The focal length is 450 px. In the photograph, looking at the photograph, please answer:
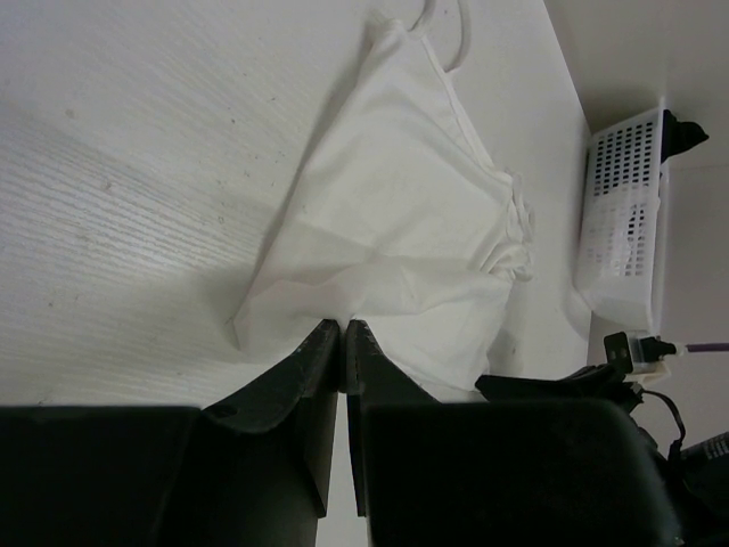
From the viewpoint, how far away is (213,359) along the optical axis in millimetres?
196

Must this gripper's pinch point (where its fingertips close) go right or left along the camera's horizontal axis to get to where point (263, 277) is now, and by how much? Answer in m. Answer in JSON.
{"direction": "left", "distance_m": 0.040}

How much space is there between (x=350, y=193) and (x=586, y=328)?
0.662 metres

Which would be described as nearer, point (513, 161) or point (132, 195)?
point (132, 195)

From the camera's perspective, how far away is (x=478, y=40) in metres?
0.398

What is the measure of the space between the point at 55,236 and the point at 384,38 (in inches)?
9.06

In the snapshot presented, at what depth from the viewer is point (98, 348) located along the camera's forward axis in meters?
0.159

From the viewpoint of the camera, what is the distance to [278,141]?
221mm

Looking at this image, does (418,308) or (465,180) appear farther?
(465,180)

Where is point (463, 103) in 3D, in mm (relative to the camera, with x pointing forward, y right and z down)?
(374, 91, -150)

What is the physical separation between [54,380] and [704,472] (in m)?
0.433

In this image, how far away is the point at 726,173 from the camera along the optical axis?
80.2 centimetres

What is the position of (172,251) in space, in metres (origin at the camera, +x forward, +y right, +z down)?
(0.180, -0.075, -0.012)

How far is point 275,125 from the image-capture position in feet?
0.717

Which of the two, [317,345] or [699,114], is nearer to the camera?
[317,345]

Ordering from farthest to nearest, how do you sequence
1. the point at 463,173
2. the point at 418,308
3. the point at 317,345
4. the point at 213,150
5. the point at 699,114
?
the point at 699,114
the point at 463,173
the point at 418,308
the point at 213,150
the point at 317,345

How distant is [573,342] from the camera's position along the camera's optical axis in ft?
2.295

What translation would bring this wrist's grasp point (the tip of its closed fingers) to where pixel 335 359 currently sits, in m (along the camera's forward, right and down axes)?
(-0.021, -0.001, 0.006)

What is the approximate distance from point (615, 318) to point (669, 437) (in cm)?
21.3

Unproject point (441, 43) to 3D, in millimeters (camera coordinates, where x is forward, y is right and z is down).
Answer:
(343, 67, -184)

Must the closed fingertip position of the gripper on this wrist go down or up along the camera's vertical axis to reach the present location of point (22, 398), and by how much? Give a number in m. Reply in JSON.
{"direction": "down", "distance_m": 0.021}

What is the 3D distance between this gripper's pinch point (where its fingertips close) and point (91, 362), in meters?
0.091

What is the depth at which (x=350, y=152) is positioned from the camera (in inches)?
10.30

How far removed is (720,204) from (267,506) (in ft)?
3.317

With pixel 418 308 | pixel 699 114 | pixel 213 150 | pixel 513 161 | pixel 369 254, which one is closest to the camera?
pixel 213 150

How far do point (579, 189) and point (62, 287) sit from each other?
2.401 ft

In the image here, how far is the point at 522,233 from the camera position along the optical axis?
0.473m
